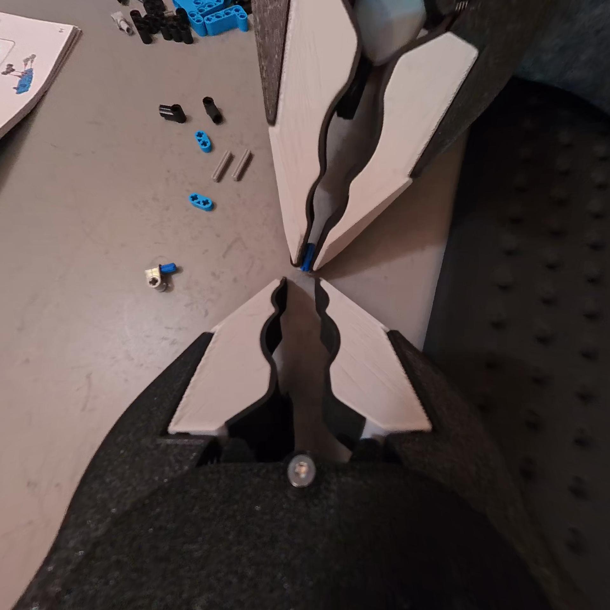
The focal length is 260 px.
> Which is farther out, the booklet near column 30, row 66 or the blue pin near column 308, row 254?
booklet
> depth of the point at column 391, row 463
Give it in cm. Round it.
6
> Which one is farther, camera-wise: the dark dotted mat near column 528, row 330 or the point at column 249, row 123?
point at column 249, row 123
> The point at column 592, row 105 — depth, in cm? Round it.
17
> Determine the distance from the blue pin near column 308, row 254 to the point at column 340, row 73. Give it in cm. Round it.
8
